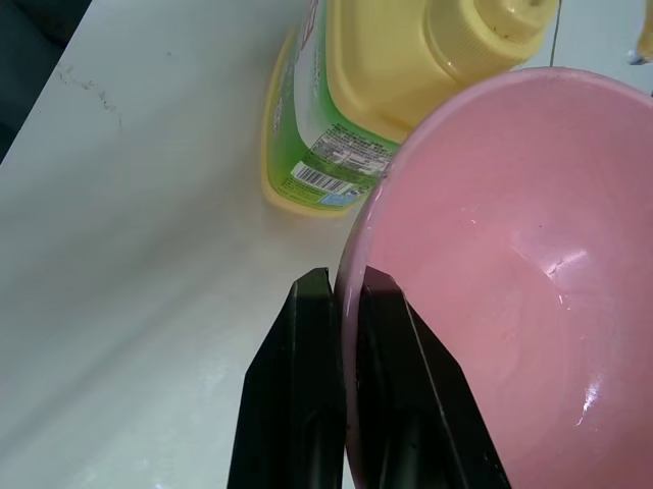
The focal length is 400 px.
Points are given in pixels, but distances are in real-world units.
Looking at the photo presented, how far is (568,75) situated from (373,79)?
0.055m

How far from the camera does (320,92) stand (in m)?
0.144

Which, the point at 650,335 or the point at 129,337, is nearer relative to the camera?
the point at 650,335

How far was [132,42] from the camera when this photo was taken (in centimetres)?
23.5

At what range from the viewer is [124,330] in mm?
210

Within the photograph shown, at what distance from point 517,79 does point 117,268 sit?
20.2 cm

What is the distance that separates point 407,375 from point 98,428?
198 mm

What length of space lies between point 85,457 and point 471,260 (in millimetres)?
202

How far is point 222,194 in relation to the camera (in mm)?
237

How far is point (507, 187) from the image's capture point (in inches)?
5.10

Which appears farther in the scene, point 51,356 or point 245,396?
point 51,356

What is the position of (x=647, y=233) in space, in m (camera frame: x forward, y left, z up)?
(0.134, -0.109, 0.003)

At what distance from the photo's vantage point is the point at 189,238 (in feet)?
0.746

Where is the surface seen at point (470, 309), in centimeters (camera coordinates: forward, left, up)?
(13.6, -5.1, -2.2)

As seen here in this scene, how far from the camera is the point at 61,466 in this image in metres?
0.190

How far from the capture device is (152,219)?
22.2cm

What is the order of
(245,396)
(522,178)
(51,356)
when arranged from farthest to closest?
(51,356), (522,178), (245,396)

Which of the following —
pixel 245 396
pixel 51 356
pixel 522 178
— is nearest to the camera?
pixel 245 396

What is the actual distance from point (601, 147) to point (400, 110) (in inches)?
2.42

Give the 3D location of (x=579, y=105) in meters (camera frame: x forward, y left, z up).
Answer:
(0.105, -0.068, 0.037)

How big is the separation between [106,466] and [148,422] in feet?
0.086

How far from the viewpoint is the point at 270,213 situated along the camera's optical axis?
0.244 metres

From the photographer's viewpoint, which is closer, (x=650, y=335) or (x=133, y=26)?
(x=650, y=335)
